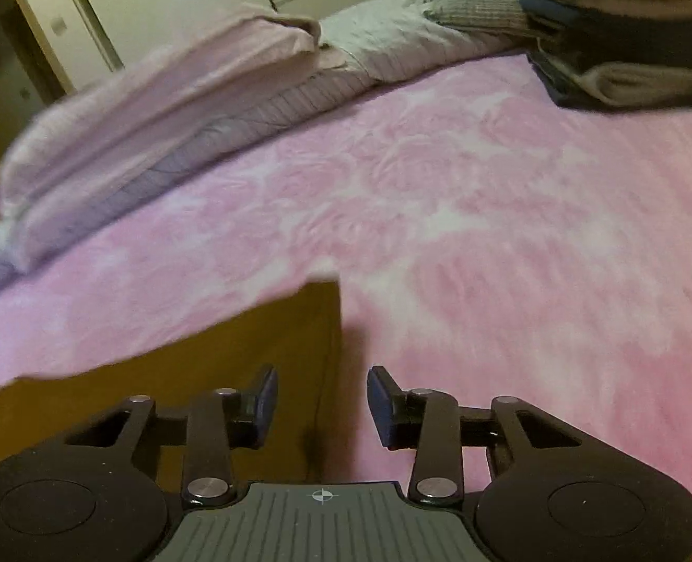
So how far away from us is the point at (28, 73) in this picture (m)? 2.110 meters.
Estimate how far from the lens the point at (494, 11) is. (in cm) 52.9 centimeters.
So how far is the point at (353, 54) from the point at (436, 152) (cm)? 30.1 centimeters.
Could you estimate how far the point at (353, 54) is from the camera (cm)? 57.0 centimeters.
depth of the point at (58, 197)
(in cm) 58.7 centimeters.
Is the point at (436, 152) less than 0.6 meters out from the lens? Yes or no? Yes.
